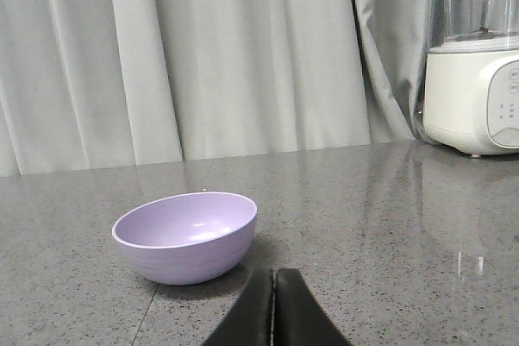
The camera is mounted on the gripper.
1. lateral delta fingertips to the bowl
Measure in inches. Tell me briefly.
Roughly 4.5 in left.
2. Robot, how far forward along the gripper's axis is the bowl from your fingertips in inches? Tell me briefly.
Close to 11.8 in.
